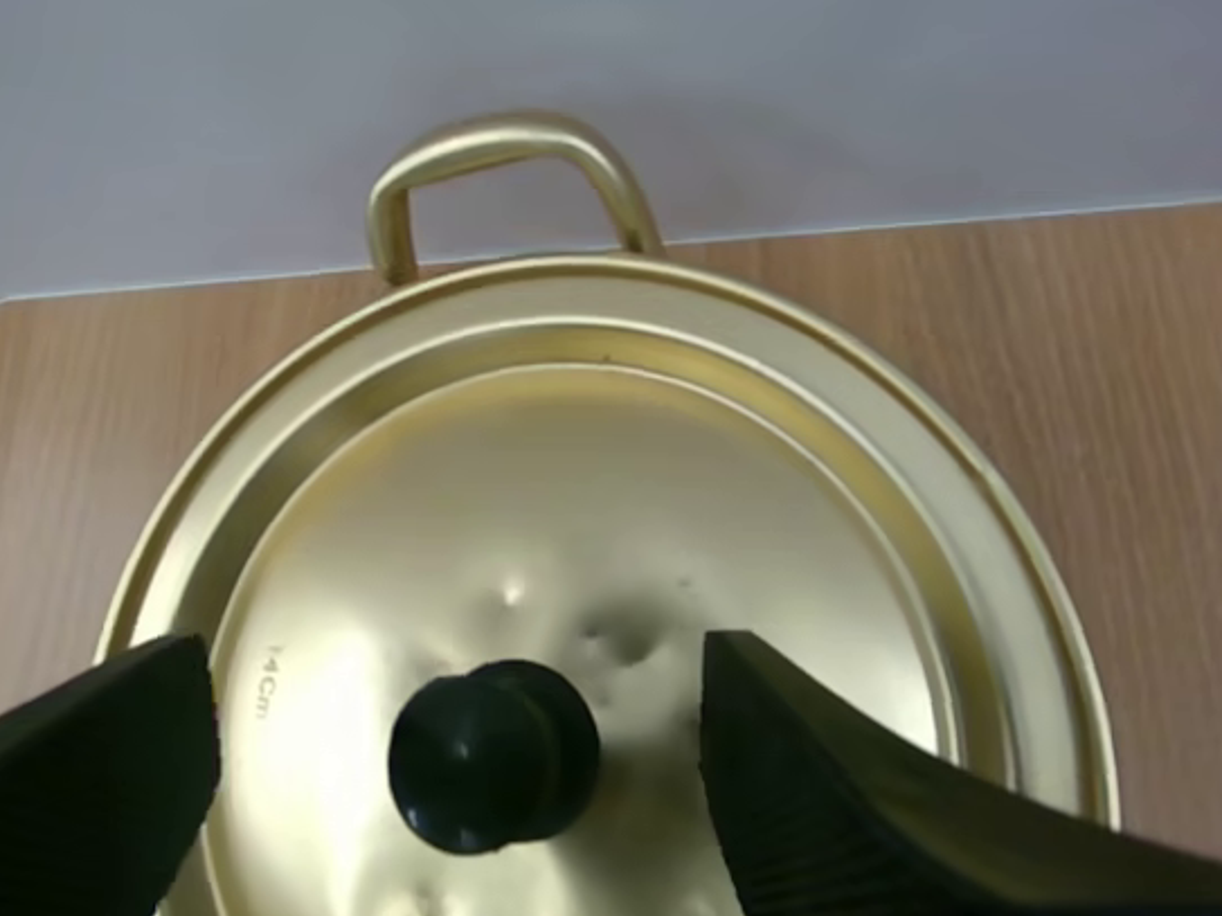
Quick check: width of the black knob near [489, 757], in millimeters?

23 millimeters

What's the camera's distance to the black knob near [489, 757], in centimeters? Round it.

12 centimeters

